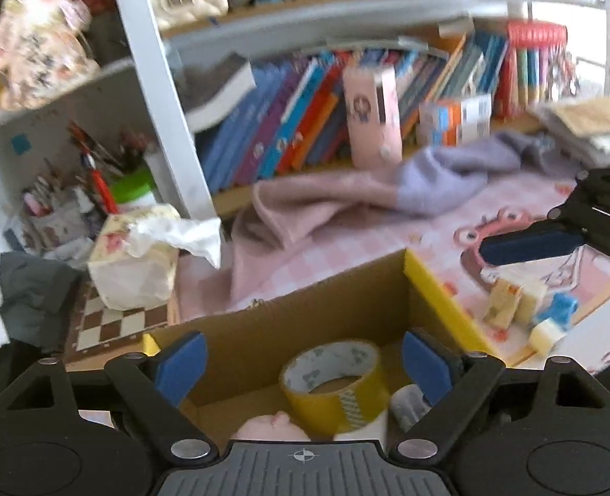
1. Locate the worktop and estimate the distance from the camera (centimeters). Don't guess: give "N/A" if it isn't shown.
434,241, 51.3 cm
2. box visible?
Yes.
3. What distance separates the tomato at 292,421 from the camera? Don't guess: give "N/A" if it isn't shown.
N/A
